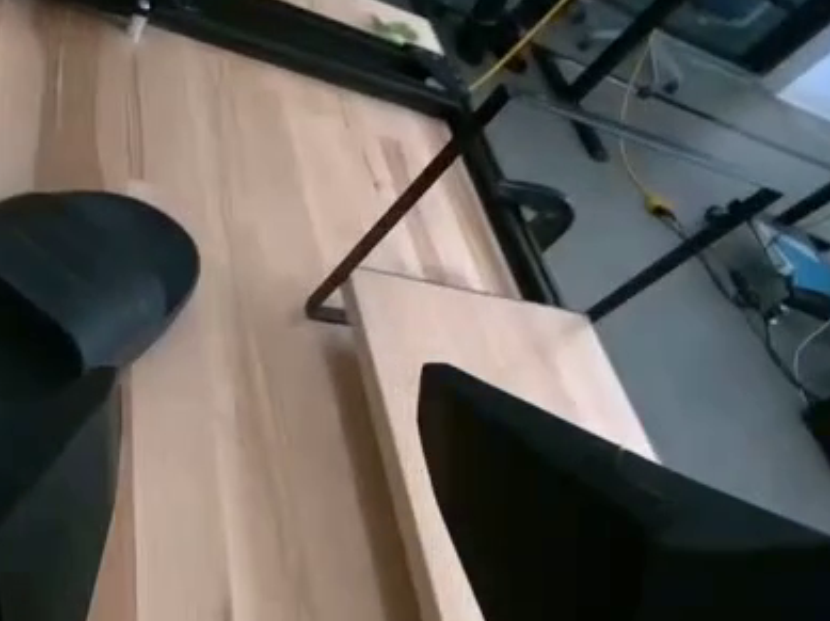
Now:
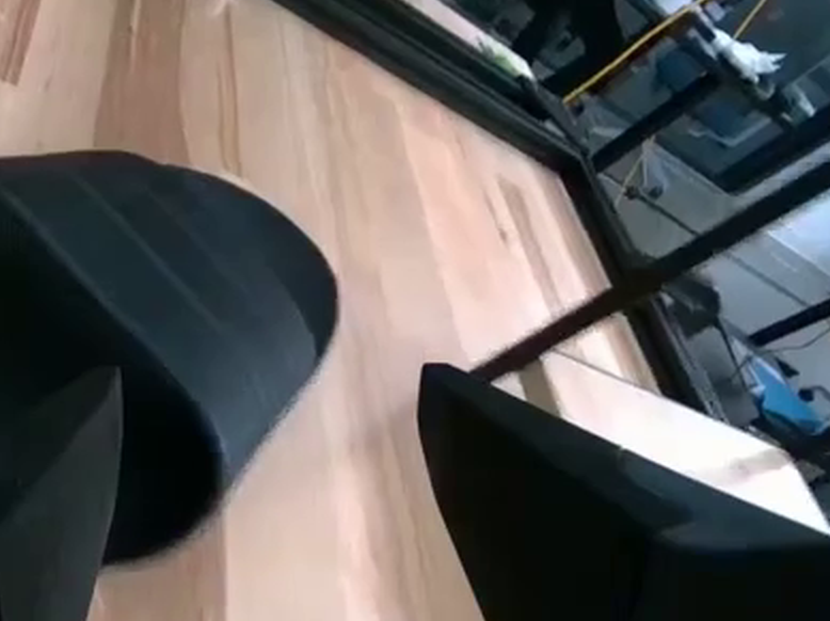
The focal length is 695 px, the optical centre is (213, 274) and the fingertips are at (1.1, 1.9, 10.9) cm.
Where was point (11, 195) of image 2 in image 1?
out of view
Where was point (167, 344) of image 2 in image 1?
[70, 319]
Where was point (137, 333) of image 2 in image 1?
[52, 316]
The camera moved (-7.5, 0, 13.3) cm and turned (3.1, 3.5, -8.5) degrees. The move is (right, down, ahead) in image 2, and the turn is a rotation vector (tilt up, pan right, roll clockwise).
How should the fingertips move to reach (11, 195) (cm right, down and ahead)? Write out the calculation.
In image 1: out of view, so can't triangulate
Depth ≈ 14.2 cm
Right of the camera = (x - centre x) * depth / focal length = (11 - 213) * 14.2 / 695 = -4.1 cm
Down from the camera = (y - centre y) * depth / focal length = (195 - 274) * 14.2 / 695 = -1.6 cm
From the fingertips = (right, down, depth) - fingertips = (-4.1, -1.6, 14.2) - (1.1, 1.9, 10.9) = (-5.2, -3.5, 3.3) cm
Between the fingers? no
